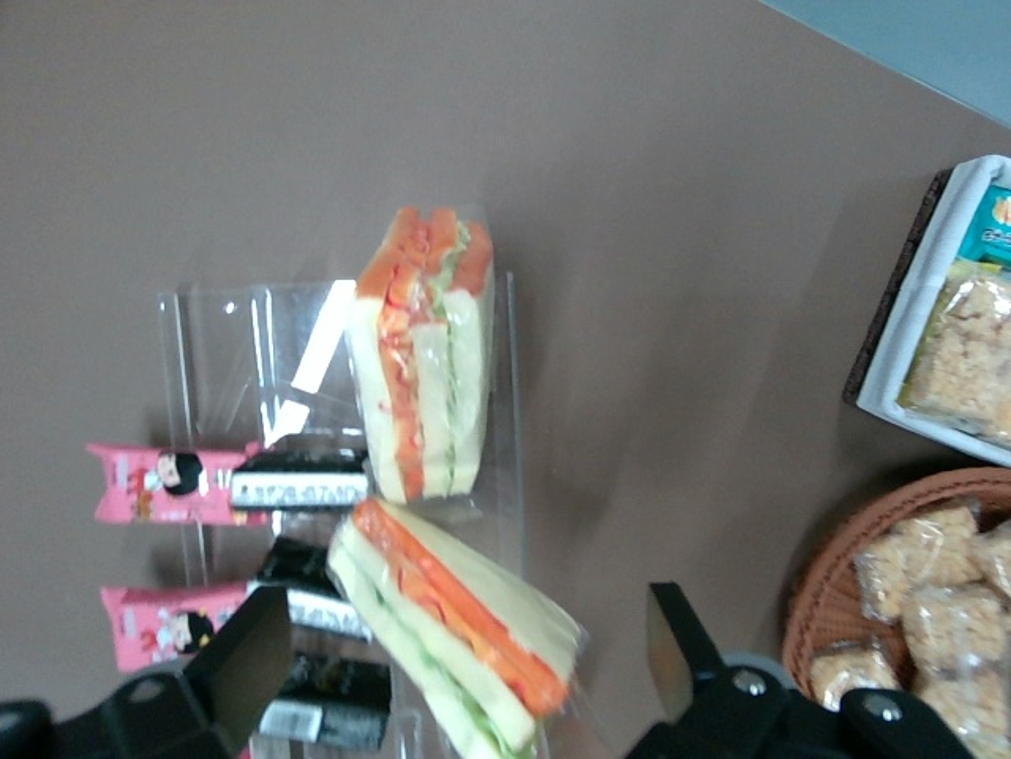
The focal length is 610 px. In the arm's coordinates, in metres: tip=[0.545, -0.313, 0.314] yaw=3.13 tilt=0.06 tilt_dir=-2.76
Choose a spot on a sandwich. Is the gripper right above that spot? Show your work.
Sandwich: at (485, 647)
Going straight down, the gripper lands at: (478, 458)
Error right in the image ≈ 0.001 m
Error up in the image ≈ -0.072 m
Image right, in the arm's axes = (cos(yaw), sin(yaw)) = (cos(3.13), sin(3.13)) = (-1.000, 0.012)
Image up, in the arm's axes = (-sin(yaw), cos(yaw)) = (-0.012, -1.000)
Move = error right · image right + error up · image up = 0.001 · (-1.000, 0.012) + (-0.072) · (-0.012, -1.000) = (0.000, 0.072) m
New position = tip + move = (0.545, -0.313) + (0.000, 0.072) = (0.545, -0.241) m
Length of the move = √(0.000² + 0.072²) = 0.072 m
Lined up (within 0.02 m)? 0.072 ≥ 0.02, so no
